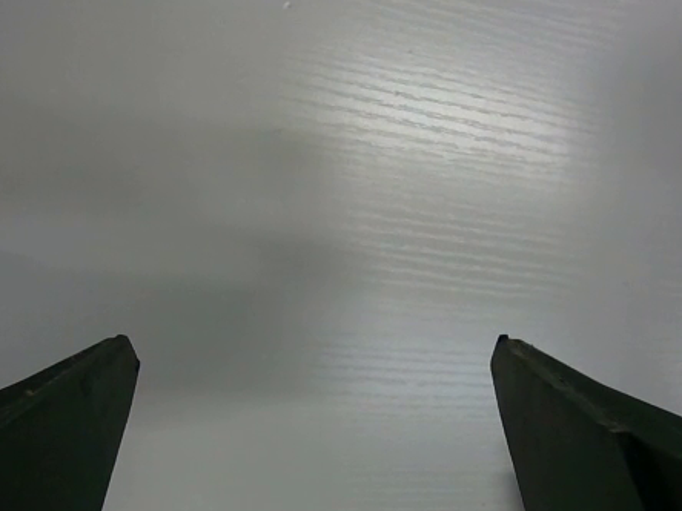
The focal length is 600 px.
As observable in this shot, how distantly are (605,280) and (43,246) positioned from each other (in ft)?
0.675

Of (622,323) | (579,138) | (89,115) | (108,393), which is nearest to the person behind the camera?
(108,393)

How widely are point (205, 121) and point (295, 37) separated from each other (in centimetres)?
3.9

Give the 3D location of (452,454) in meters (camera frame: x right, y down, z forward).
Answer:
(0.046, 0.082, 0.245)

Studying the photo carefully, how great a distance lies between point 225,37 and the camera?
0.620 ft

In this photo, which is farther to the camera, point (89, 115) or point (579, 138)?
point (579, 138)

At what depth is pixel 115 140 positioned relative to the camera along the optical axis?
0.191 metres

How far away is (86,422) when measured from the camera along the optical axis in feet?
0.389

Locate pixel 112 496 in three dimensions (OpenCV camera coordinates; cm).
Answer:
(-8.7, 9.1, 22.3)

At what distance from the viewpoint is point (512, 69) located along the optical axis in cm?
20.7

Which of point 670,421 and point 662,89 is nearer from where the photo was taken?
point 670,421

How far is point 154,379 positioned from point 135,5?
124 mm

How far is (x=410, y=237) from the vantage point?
217 mm

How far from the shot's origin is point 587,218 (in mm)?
227

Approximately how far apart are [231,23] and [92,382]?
120mm

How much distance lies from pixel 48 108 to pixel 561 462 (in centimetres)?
17.3

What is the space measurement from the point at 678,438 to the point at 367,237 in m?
0.141

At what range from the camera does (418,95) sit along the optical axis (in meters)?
0.204

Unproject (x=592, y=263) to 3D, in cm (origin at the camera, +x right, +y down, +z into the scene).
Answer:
(9.7, 0.3, 23.3)

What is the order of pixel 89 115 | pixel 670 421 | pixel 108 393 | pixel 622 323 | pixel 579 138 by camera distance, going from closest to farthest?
pixel 670 421, pixel 108 393, pixel 89 115, pixel 579 138, pixel 622 323

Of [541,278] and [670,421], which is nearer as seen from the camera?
[670,421]

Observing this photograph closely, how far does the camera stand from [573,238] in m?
0.229

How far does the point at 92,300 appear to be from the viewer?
0.203 m
